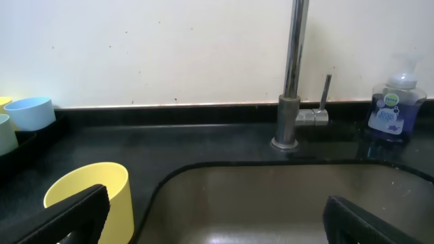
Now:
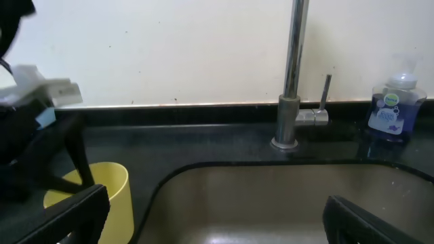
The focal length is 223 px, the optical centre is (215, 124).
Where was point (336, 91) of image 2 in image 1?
[336, 91]
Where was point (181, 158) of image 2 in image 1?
[181, 158]
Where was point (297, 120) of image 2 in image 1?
[297, 120]
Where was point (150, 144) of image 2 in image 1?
[150, 144]
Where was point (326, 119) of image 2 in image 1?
[326, 119]
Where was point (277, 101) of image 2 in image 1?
[277, 101]
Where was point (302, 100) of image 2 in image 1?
[302, 100]
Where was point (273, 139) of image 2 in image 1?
[273, 139]
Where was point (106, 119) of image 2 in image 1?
[106, 119]
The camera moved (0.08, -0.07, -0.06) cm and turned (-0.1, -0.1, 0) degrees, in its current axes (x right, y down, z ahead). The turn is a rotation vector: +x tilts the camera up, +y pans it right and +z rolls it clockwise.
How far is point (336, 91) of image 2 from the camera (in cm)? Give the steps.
In image 1: (336, 91)
Lens distortion: small
With the camera's turn undone = (336, 91) rotated by (0.1, 0.1, 0) degrees = (337, 91)
Shift in x = 337 - 336 = 1 px, too small to triangulate
Depth ~ 48.3 cm
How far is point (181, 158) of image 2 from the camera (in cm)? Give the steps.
In image 1: (181, 158)
Lens distortion: small
With the camera's turn undone = (181, 158) rotated by (0.1, 0.1, 0) degrees = (181, 158)
Shift in x = 181 - 181 = 0 px, too small to triangulate
Depth ~ 39.3 cm
